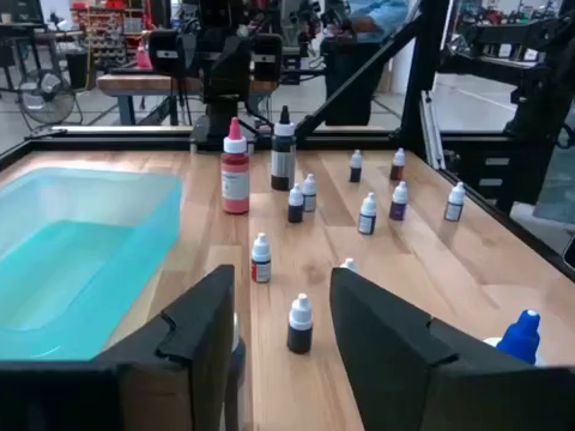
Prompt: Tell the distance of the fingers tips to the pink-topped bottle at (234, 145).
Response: 36.9 cm

